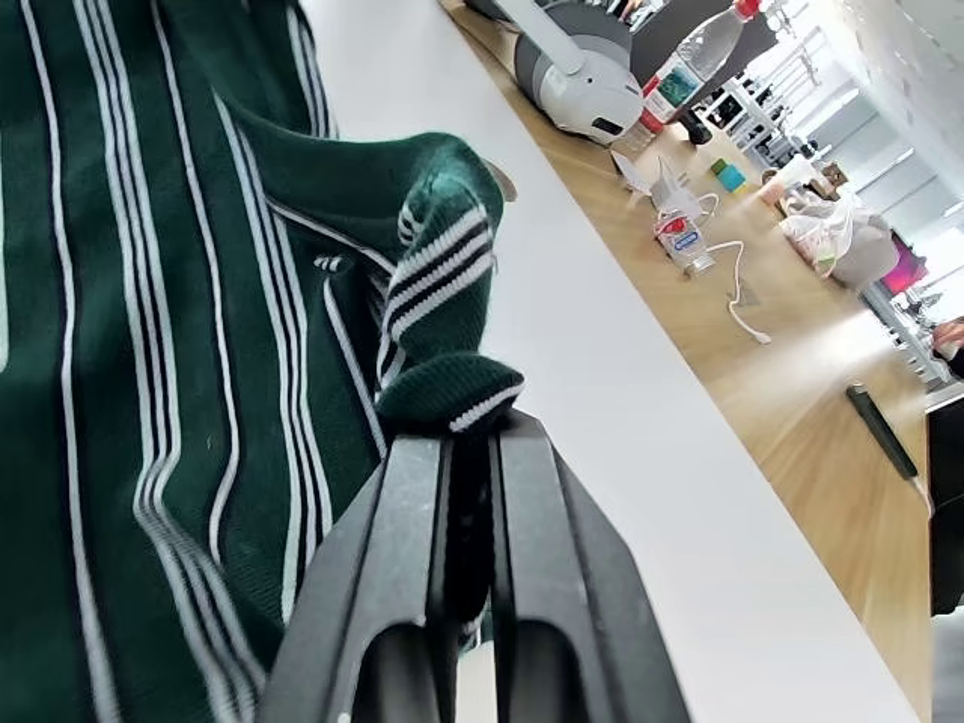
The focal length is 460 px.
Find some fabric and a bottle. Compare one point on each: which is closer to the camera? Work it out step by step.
Fabric: pixel (243, 297), depth ≈ 16.2 cm
Bottle: pixel (708, 45), depth ≈ 62.9 cm
Compare the depths: 16.2 < 62.9
Closer to the camera: fabric
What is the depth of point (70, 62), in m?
0.18
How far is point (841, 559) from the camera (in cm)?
37.2
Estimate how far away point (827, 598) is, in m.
0.33
